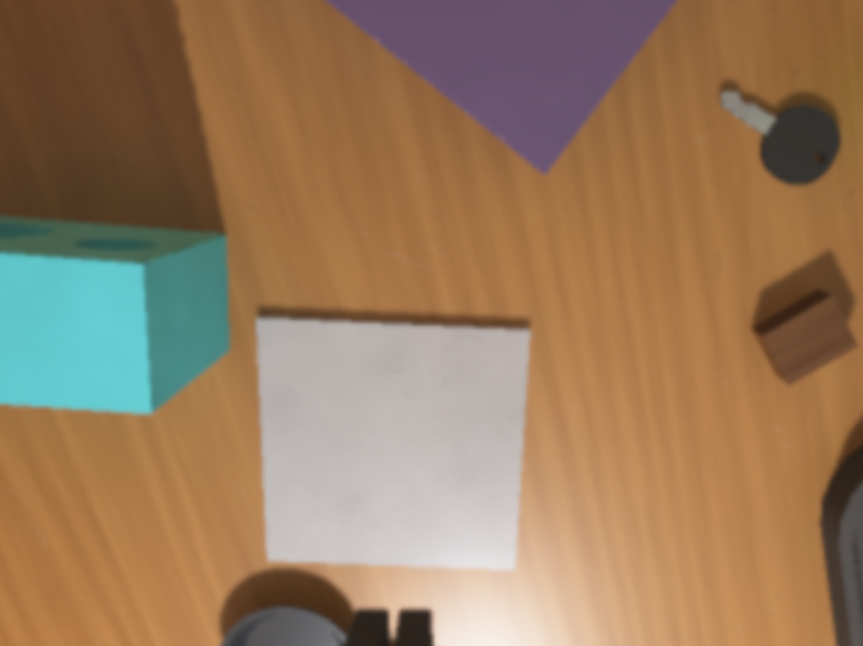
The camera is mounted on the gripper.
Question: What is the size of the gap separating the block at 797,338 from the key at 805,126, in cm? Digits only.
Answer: 4.1

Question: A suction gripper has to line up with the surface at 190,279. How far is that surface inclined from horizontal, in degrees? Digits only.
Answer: 90

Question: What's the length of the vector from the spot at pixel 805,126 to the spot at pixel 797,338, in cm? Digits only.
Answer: 7.6

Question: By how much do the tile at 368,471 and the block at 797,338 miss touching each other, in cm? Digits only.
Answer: 8.7

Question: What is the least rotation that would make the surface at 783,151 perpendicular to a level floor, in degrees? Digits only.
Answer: 90

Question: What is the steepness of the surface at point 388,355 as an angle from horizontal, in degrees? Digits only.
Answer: 0

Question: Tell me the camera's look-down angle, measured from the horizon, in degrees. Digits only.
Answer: 76

